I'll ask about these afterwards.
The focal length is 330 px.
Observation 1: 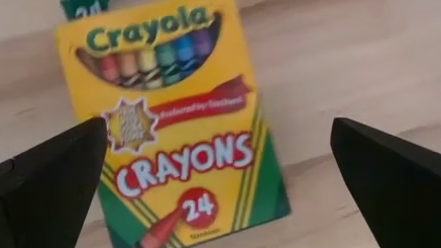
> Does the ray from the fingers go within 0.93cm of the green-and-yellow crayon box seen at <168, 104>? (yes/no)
No.
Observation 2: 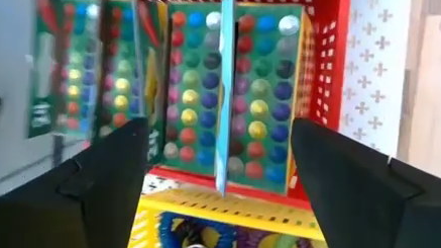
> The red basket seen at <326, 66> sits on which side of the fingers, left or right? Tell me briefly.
The red basket seen at <326, 66>? right.
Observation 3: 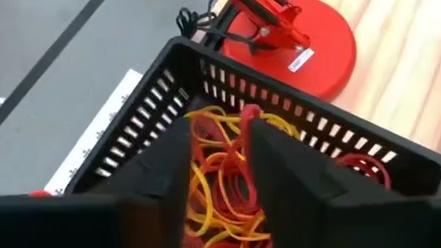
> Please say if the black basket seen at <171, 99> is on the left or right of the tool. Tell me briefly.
Pretty sure it's left.
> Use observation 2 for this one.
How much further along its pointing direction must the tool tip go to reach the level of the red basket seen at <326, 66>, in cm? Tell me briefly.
About 5.9cm.
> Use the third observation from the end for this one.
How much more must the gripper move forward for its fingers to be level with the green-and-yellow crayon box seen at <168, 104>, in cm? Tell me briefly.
1.4cm from the fingertips.
